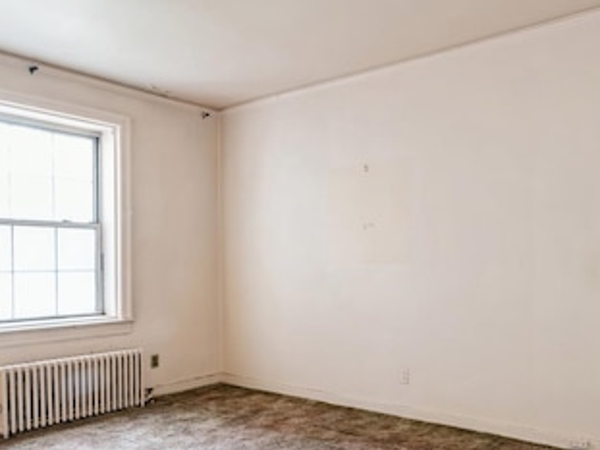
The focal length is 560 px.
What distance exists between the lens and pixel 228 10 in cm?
352

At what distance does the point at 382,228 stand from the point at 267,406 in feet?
5.72

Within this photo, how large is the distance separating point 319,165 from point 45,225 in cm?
220

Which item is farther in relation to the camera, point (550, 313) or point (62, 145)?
point (62, 145)

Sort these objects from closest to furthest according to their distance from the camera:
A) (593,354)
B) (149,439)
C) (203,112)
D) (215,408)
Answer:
(593,354)
(149,439)
(215,408)
(203,112)

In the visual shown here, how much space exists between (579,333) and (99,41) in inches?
144

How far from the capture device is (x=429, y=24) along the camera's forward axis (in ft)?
11.7

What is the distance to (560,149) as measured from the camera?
3348 millimetres

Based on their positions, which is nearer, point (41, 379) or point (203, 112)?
point (41, 379)

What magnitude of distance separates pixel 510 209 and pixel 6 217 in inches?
144

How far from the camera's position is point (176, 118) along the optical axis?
5.45 metres

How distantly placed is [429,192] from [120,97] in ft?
9.01

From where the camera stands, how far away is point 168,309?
5.25 meters

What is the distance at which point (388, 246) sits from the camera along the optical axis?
168 inches

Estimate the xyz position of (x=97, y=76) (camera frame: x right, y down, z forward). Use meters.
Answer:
(-1.55, -1.15, 4.85)

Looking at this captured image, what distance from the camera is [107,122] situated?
496 centimetres

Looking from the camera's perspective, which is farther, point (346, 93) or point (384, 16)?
point (346, 93)

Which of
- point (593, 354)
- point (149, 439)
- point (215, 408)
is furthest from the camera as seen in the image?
point (215, 408)

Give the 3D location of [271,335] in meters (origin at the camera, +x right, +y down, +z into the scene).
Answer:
(-0.24, 1.02, 5.16)

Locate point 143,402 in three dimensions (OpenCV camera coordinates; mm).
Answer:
(-1271, 1501, 4833)

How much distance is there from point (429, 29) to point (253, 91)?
1916mm

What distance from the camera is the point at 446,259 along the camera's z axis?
3887mm

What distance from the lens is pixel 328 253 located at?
4.71 m
